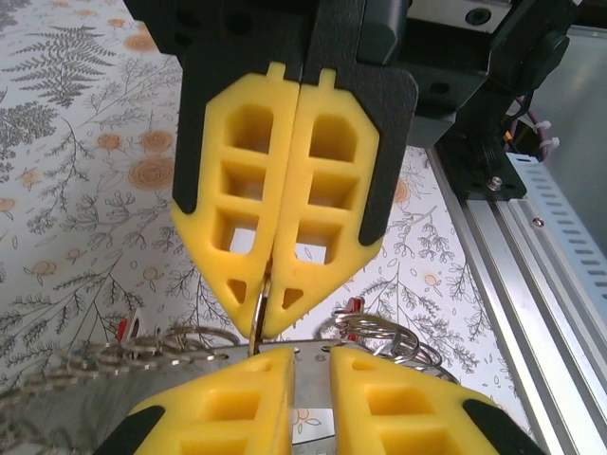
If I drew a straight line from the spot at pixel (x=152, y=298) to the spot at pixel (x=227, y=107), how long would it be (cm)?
From the spot at pixel (x=152, y=298) to the spot at pixel (x=227, y=107) it is 19.4 cm.
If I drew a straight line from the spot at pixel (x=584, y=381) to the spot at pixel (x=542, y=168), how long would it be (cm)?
From the spot at pixel (x=584, y=381) to the spot at pixel (x=542, y=168) it is 22.8 cm.
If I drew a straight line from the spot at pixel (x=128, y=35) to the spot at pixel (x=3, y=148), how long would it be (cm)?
From the spot at pixel (x=128, y=35) to the spot at pixel (x=3, y=148) it is 21.3 cm.
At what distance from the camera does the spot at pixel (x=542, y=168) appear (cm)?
The camera depth at the spot at pixel (x=542, y=168) is 38.9 cm.
